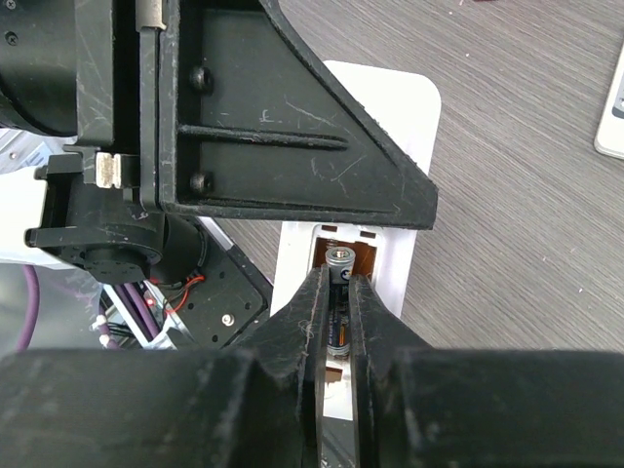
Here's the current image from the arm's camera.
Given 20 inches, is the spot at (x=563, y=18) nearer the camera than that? yes
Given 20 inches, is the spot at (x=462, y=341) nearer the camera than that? yes
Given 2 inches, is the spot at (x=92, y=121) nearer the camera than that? no
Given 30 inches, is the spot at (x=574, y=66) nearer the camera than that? yes
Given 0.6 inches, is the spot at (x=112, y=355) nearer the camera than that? no
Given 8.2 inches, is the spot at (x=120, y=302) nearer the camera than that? no
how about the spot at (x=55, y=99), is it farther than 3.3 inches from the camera yes
